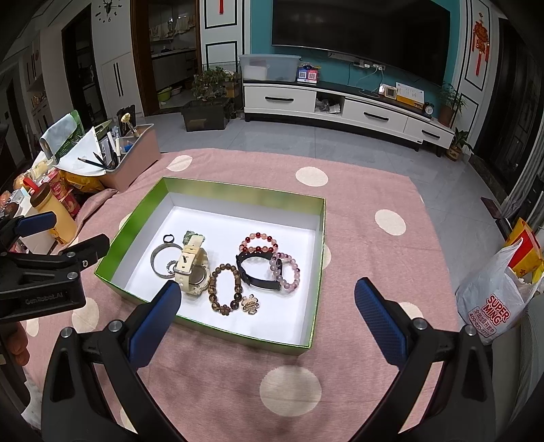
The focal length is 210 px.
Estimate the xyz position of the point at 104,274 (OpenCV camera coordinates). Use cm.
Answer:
(-22.6, 7.3, 21.5)

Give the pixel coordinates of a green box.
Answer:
(316,272)

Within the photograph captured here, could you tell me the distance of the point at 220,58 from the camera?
4.941 feet

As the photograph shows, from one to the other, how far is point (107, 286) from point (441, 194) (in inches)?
72.18

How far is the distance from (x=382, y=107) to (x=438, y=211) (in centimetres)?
95.7

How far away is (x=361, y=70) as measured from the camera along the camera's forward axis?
1.399 metres

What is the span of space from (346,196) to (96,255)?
41.7cm

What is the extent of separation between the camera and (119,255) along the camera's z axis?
24.6 cm

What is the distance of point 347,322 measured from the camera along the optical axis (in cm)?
24.0

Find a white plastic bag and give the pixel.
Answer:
(493, 299)

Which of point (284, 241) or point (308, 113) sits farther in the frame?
point (308, 113)

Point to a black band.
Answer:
(257, 272)

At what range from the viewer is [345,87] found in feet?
4.849

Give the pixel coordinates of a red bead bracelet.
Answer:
(258,243)

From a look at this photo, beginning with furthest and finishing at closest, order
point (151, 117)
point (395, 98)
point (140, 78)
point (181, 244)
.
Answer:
point (151, 117) → point (140, 78) → point (395, 98) → point (181, 244)

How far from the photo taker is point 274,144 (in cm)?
145.5

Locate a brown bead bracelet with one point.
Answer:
(226, 289)

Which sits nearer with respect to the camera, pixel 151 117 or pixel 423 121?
pixel 423 121

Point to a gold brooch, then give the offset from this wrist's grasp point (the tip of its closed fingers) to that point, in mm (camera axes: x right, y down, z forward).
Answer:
(251,303), offset (-24, 67, 119)

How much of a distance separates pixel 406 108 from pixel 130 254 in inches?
79.31

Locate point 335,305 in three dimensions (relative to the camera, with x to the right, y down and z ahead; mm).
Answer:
(90, 114, 259)

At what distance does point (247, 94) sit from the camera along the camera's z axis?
1511 millimetres

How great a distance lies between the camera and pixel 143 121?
200.2cm
